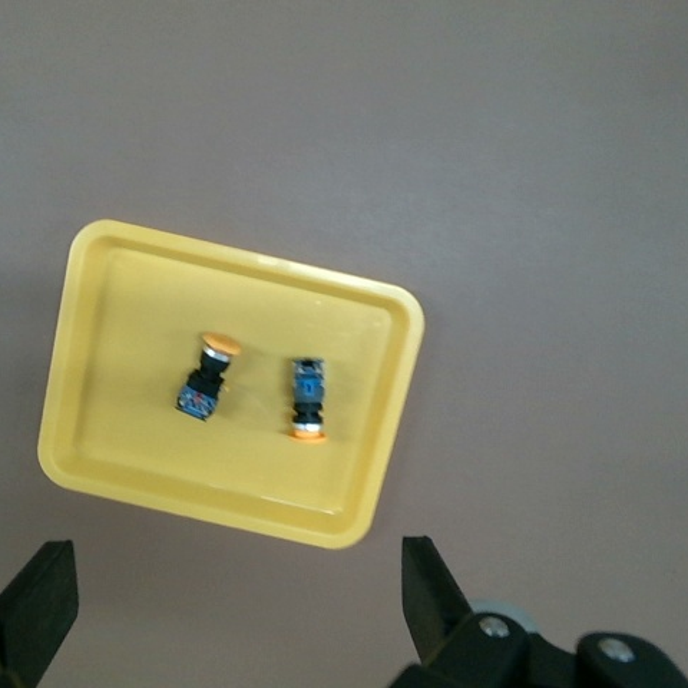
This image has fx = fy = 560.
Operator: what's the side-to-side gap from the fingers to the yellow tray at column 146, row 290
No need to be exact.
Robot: 4 inches left, approximately.
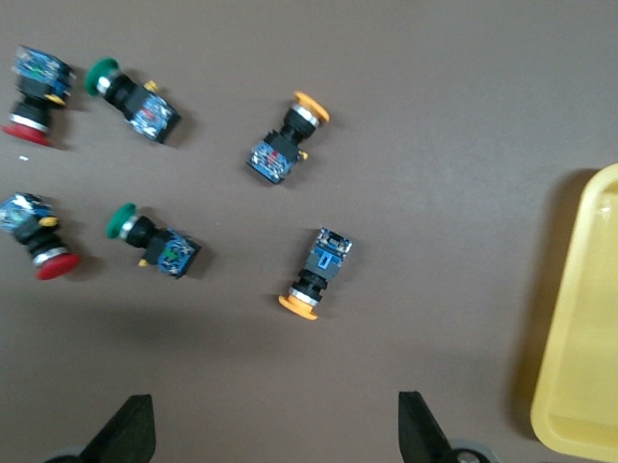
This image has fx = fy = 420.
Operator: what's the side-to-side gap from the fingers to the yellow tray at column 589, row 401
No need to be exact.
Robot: 11 inches right, approximately.
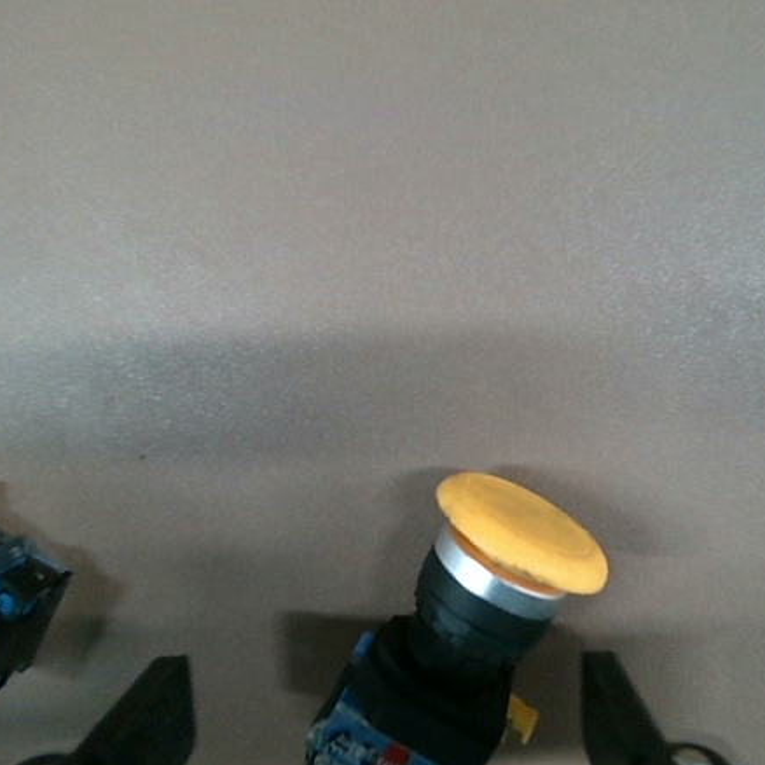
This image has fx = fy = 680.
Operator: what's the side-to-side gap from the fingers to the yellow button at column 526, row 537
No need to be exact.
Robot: 1 inch right, approximately.
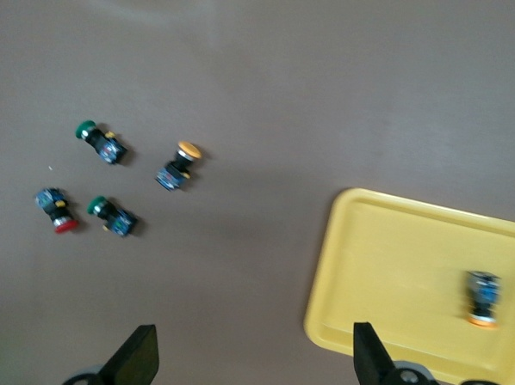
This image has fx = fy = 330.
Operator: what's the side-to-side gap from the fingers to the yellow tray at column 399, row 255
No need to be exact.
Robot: 8 inches right, approximately.
